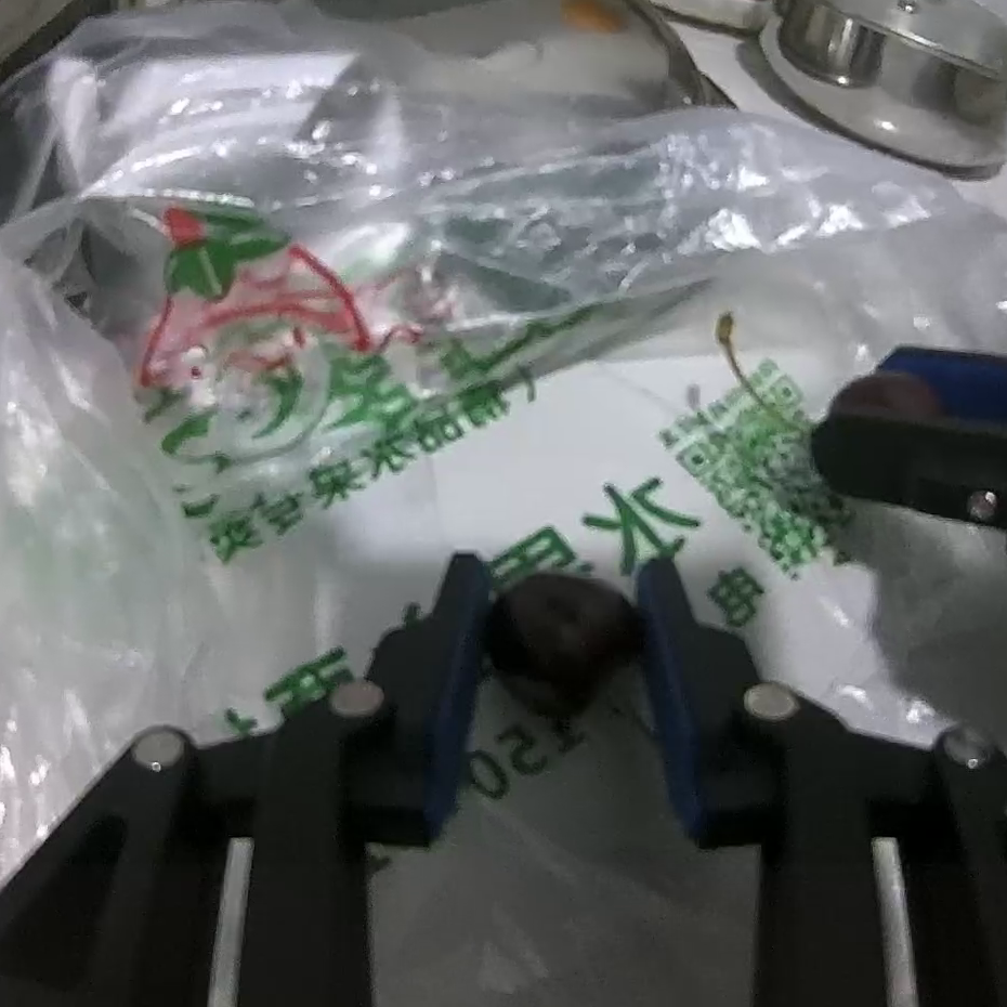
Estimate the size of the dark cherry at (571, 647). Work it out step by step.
Real size ≈ 2.3 cm
Opposite edges: (511, 587), (604, 681)
Size in pixels = √((604 − 511)² + (681 − 587)²) = 132 px
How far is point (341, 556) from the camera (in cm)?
13.5
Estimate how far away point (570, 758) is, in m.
0.112
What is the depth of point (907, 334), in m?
0.161
